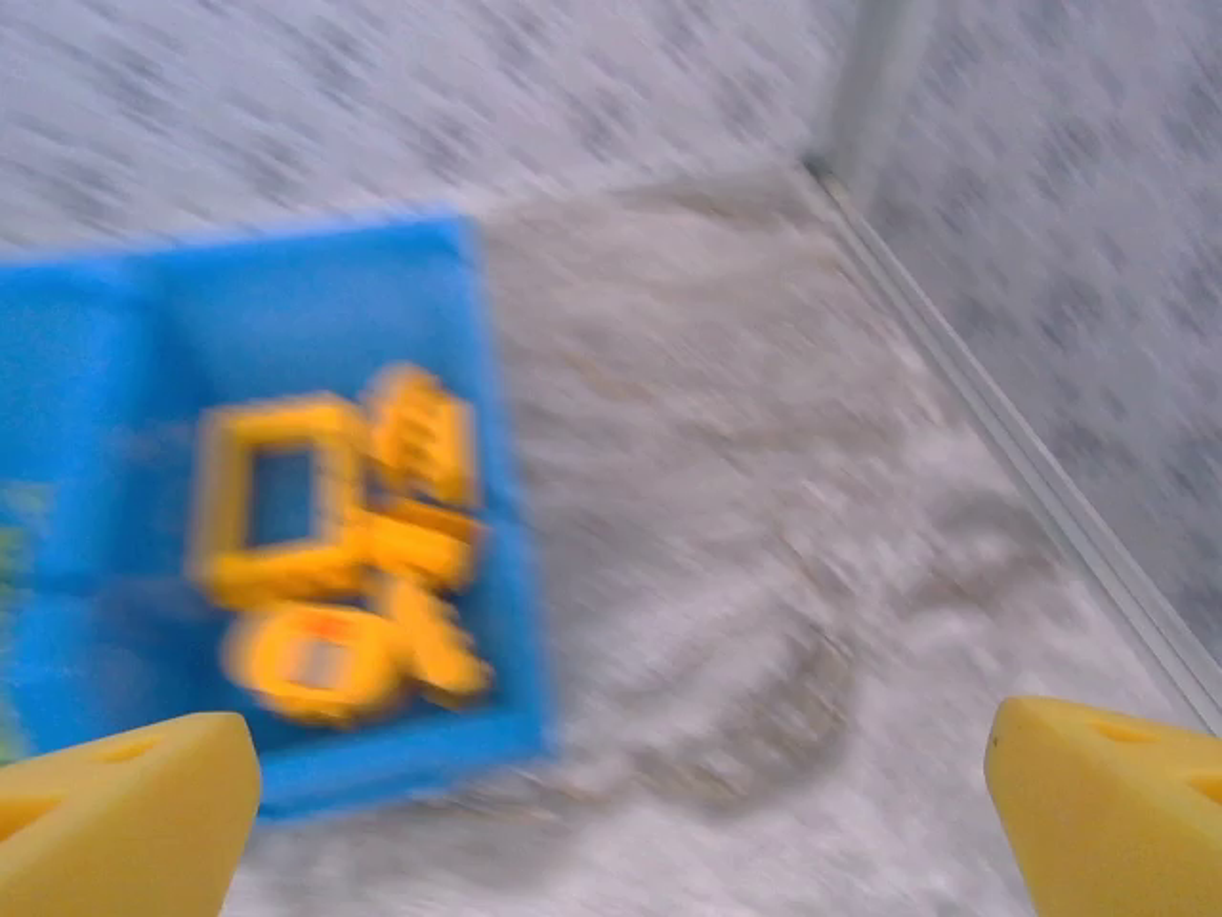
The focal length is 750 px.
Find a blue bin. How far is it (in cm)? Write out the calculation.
Position in the image: (125, 344)
Edge pixels: (225, 244), (294, 817)
Span in pixels = sqrt((294 - 225)^2 + (817 - 244)^2) = 577 px
Actual span: about 24.7 cm
Distance from the camera = focal length * actual span / span in pixels = 750 * 24.7 / 577 = 32.1 cm
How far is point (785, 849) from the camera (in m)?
0.30
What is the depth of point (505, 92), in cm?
50.7
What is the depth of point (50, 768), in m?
0.07
